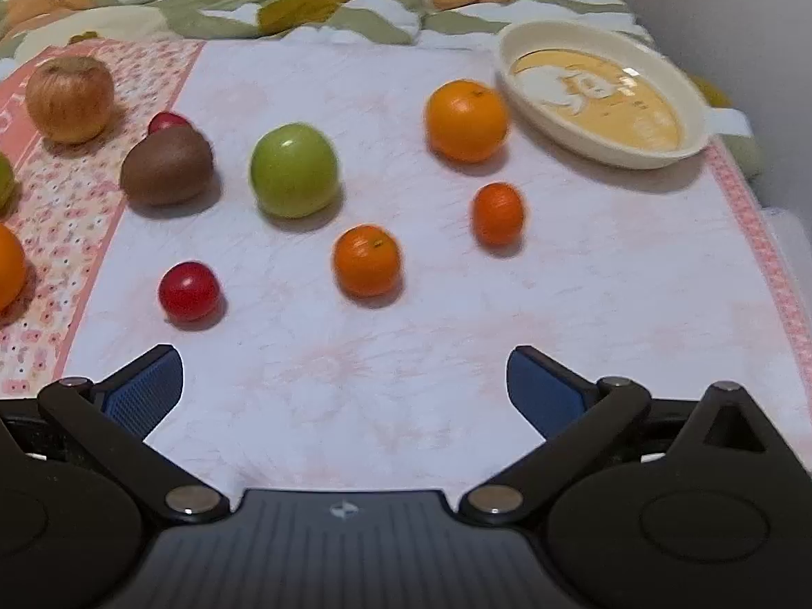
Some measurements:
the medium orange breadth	5.7 cm.
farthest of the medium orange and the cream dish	The cream dish.
